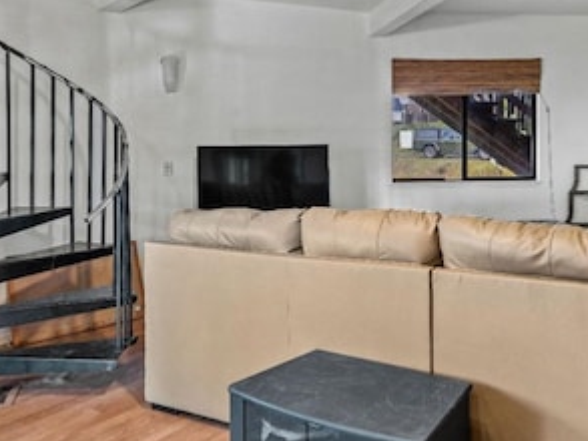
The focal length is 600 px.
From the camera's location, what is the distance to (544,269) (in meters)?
1.94

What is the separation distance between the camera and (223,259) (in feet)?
8.92

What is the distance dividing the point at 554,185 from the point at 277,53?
2730mm

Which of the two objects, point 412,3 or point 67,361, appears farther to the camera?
point 412,3

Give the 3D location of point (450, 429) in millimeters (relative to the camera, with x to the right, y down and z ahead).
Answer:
(490, 639, 1863)

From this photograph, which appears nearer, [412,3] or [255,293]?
[255,293]

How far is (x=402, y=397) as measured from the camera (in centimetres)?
191

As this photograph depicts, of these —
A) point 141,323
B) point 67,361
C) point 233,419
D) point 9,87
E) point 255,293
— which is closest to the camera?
point 233,419

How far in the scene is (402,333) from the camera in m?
2.24

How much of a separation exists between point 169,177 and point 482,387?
3419 millimetres

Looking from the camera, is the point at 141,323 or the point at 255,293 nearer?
the point at 255,293

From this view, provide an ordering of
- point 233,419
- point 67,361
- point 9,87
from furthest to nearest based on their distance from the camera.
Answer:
point 9,87, point 67,361, point 233,419

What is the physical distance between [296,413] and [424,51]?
4082mm

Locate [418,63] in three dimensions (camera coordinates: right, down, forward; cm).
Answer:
(113, -143, 517)

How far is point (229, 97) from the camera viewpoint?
197 inches

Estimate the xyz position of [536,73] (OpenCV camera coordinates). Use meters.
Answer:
(2.19, -1.32, 5.01)

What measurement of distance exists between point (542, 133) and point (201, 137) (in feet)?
9.83

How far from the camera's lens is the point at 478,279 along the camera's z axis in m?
2.05

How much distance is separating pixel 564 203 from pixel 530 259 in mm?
3562

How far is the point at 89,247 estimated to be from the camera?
366cm

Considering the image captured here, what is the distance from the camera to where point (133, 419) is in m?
3.02

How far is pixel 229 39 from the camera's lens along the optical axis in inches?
195

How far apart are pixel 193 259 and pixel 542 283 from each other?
155 cm
